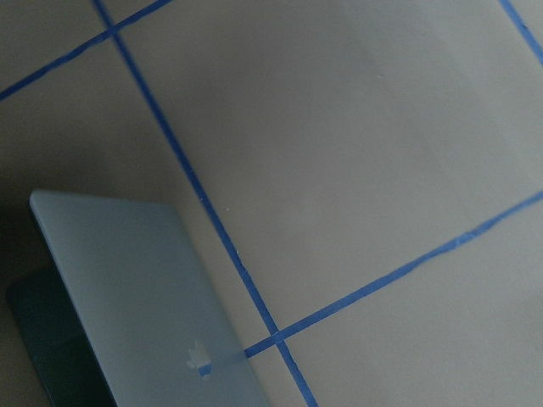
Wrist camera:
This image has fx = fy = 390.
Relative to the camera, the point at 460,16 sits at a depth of 0.439m.
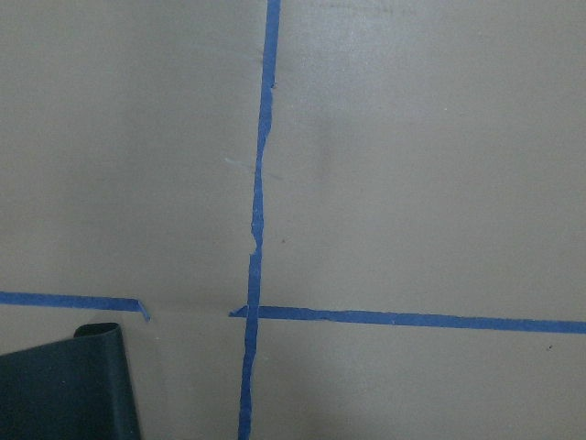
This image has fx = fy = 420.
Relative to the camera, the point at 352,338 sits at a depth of 0.339m.
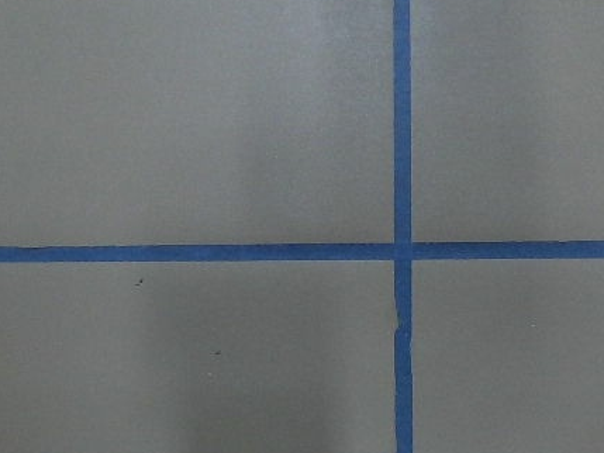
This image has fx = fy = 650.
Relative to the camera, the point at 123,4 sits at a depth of 0.418m.
